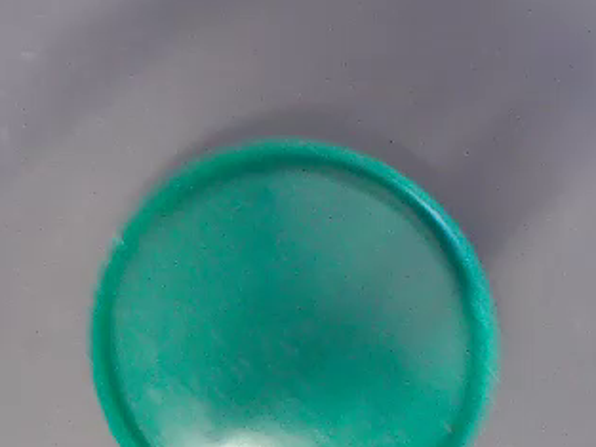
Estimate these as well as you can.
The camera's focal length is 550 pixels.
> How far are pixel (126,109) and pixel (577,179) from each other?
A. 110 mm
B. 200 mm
A
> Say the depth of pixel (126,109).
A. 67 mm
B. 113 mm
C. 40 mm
B
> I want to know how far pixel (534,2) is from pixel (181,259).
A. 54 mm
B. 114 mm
B
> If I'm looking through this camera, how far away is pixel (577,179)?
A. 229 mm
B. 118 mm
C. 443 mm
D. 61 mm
B
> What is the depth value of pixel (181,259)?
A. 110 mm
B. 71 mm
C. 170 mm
A
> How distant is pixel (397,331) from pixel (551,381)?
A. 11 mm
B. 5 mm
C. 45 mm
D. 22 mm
C
